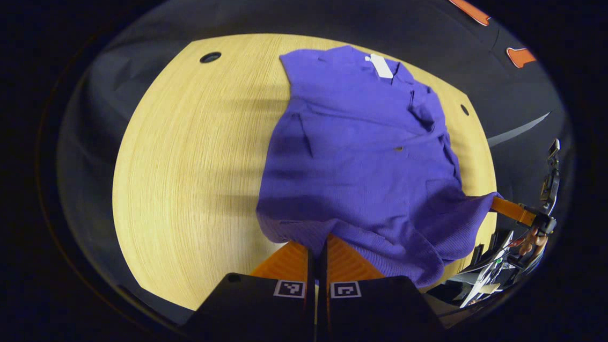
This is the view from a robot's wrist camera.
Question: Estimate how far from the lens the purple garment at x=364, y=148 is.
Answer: 286 mm

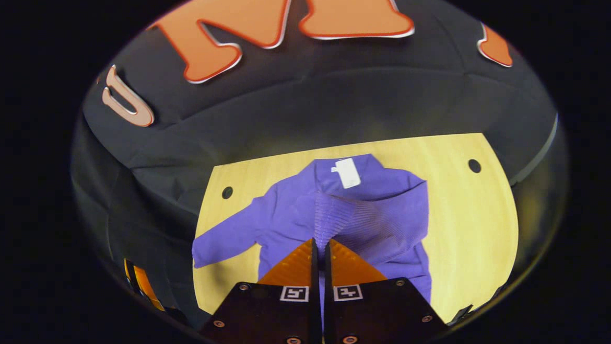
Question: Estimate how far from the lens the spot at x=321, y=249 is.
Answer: 125 mm

